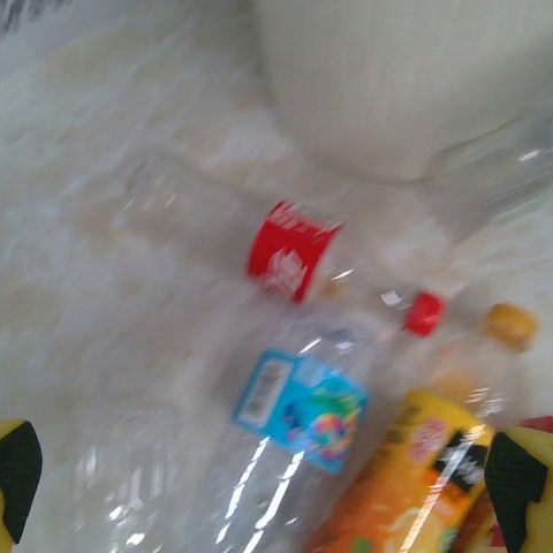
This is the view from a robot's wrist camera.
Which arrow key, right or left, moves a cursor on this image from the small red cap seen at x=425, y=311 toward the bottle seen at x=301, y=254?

left

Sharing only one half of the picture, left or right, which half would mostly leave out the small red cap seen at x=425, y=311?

left

